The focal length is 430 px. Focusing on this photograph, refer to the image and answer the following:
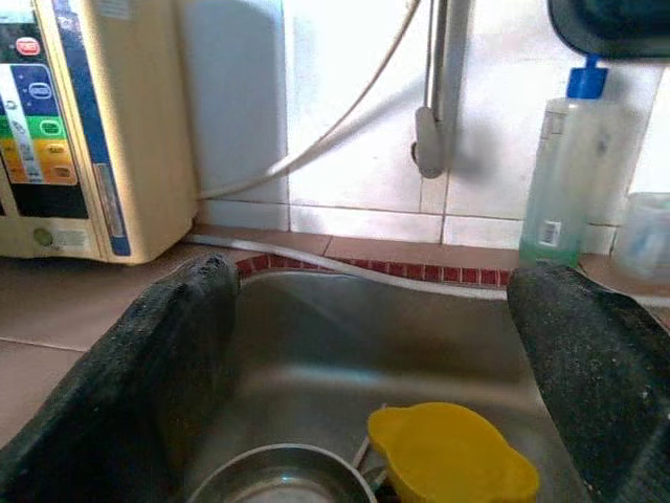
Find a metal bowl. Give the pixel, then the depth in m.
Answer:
(276, 484), 0.360 m

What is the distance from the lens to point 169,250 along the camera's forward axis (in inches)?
18.41

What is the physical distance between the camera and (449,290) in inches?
16.40

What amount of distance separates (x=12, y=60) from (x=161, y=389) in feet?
1.265

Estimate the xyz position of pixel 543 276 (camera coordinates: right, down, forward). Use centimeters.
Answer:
(4.3, 0.6, 8.7)

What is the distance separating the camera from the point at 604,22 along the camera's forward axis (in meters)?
0.365

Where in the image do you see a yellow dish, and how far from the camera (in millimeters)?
(450, 457), 350 millimeters

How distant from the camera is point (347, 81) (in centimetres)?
45.3

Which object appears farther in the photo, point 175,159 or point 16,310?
point 175,159

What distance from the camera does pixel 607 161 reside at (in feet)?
1.293

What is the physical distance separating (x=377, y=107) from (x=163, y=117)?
22.0 centimetres

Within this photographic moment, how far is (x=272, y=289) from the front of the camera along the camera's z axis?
45.9cm

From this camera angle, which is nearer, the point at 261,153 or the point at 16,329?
the point at 16,329

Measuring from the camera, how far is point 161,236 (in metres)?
0.416

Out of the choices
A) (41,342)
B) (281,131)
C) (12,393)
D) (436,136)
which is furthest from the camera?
(281,131)

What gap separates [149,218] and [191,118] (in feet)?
0.528

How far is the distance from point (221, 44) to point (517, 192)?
14.39 inches

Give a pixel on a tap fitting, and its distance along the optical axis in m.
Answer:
(428, 131), 0.390 m

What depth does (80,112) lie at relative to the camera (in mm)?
340

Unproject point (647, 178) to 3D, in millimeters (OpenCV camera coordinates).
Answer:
(328, -71, 439)
